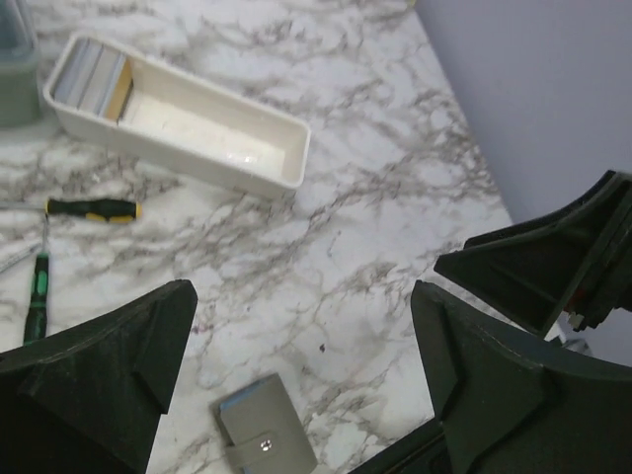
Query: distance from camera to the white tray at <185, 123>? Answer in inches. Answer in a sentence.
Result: I'd estimate 18.8 in.
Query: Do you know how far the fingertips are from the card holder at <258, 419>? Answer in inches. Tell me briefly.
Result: 11.7 in in a straight line.
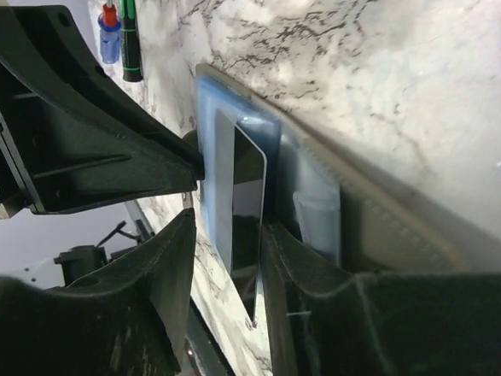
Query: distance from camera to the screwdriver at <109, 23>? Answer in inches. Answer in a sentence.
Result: I'd estimate 14.0 in.
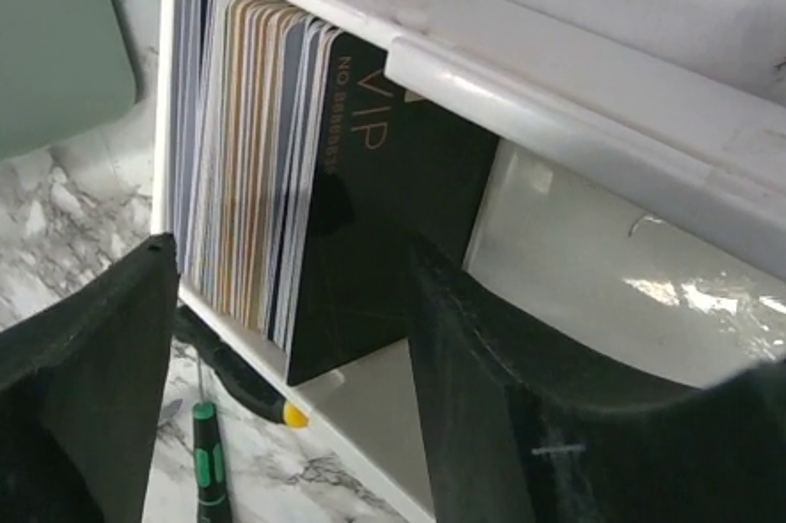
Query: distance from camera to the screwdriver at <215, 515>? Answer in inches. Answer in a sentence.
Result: I'd estimate 13.1 in.
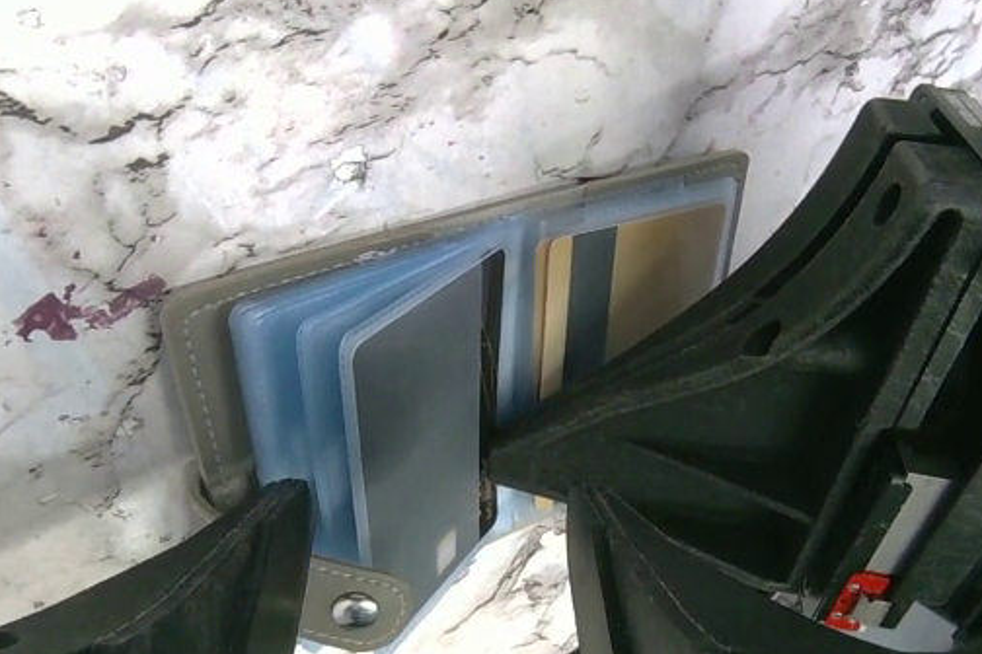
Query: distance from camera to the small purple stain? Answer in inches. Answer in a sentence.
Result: I'd estimate 5.1 in.
